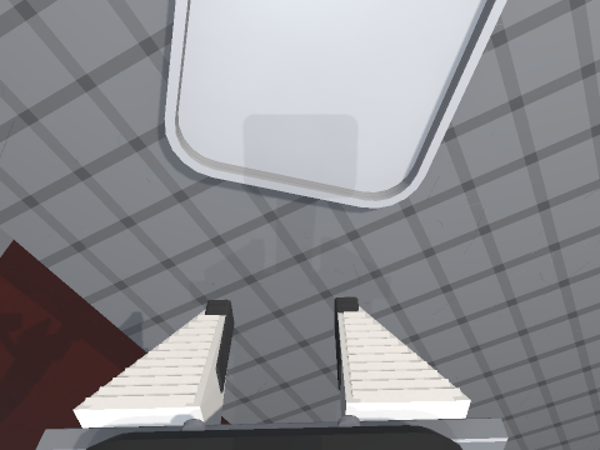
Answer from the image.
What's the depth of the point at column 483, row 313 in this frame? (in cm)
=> Roughly 50.3 centimeters.
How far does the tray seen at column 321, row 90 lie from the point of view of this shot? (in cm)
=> Roughly 35.1 centimeters.
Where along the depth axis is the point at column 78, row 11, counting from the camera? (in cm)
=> Roughly 32.0 centimeters.
